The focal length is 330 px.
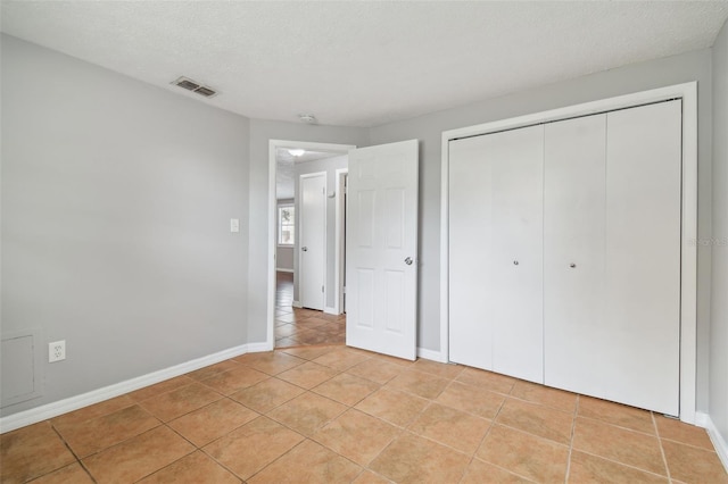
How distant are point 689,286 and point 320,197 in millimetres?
4127

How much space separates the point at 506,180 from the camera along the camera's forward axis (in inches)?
105

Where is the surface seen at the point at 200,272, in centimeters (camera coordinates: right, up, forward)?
(-142, -26, 287)

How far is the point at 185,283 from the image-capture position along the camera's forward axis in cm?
277

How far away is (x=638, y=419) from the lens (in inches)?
82.2

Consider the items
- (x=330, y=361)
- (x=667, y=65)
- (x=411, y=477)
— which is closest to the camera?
(x=411, y=477)

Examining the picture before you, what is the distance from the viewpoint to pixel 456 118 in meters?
2.94

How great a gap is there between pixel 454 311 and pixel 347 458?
1.62m

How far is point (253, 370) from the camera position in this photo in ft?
9.24

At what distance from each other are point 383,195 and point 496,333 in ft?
5.22

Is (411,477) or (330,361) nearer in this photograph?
(411,477)

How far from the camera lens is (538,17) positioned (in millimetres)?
1748

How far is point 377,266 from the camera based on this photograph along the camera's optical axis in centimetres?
328

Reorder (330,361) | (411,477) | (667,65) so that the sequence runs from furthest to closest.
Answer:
(330,361), (667,65), (411,477)

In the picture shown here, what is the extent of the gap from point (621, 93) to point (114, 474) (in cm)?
370

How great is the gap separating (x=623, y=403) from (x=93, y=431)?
3.37 metres

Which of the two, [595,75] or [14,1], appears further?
[595,75]

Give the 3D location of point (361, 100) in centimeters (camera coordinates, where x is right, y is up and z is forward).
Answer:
(-2, 121, 282)

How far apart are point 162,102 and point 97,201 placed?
918 mm

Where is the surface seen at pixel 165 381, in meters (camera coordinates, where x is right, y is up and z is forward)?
(-1.57, -1.10, 2.60)

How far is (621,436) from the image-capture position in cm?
191

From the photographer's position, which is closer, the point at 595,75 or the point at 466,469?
the point at 466,469

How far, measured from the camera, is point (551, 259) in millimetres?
2484
